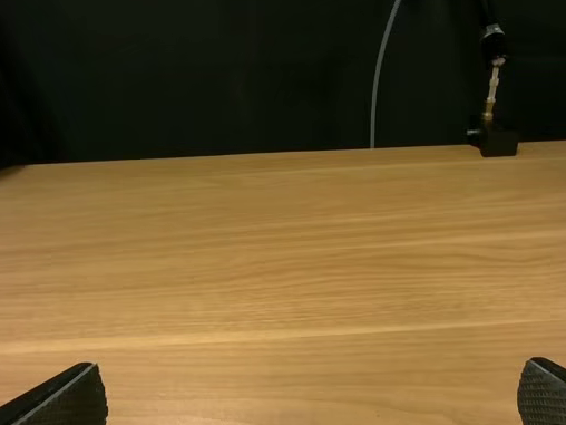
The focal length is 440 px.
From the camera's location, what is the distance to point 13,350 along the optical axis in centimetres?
31.3

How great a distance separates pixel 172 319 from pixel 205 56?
440mm

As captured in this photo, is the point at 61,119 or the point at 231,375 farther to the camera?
the point at 61,119

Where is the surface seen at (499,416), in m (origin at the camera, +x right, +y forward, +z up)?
(0.124, 0.238, -0.117)

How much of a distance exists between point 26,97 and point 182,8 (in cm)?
27.4

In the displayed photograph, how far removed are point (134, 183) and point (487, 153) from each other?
1.498 ft

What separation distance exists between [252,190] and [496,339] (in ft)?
1.033

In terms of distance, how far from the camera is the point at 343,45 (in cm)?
63.9

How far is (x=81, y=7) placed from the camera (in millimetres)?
614

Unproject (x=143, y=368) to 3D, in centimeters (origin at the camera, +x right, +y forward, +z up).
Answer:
(-9.3, 28.9, -10.4)

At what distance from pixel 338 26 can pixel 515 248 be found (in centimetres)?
40.8

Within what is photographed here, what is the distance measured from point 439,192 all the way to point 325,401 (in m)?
0.305

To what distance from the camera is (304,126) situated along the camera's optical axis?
696 millimetres

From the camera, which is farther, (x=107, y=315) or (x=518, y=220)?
(x=518, y=220)

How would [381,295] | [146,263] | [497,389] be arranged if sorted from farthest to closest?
[146,263], [381,295], [497,389]

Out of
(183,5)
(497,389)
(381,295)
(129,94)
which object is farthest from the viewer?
(129,94)

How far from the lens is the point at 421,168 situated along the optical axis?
54.2 centimetres

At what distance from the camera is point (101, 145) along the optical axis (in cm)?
70.7

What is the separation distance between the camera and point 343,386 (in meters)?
0.265

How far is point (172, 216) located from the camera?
47.4 cm

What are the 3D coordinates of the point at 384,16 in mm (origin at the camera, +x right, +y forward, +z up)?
(145, 619, 278)

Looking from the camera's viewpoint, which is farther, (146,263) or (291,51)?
(291,51)

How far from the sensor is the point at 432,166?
0.547m
